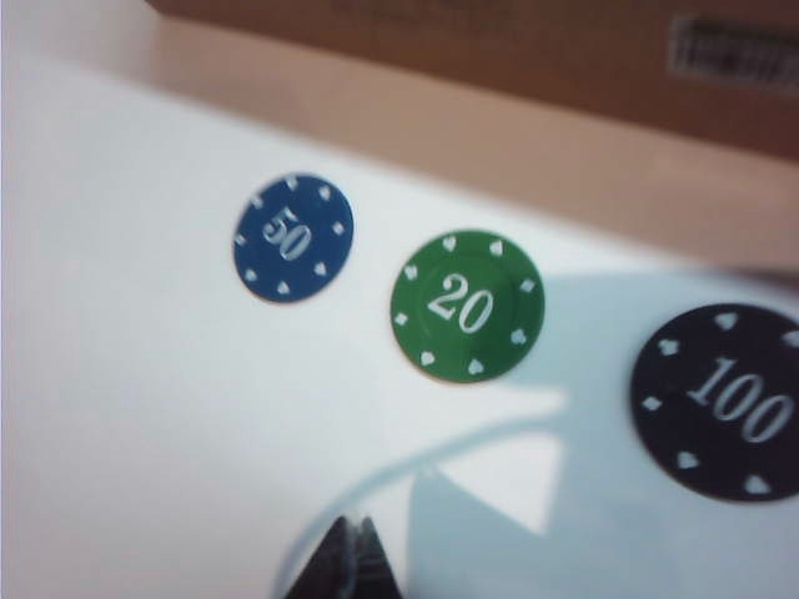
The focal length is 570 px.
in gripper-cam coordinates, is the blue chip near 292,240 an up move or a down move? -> up
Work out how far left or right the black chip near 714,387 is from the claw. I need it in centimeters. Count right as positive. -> 7.0
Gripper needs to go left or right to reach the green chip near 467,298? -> right
